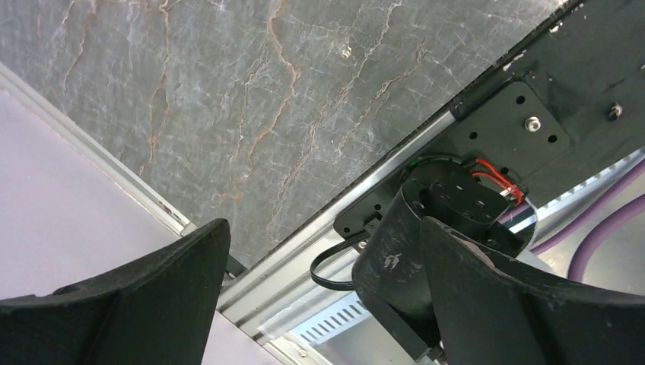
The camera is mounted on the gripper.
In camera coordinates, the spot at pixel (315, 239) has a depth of 34.3 centimeters.
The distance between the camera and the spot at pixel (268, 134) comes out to 30.2 centimeters.
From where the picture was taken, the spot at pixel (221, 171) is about 32.9 centimeters away.
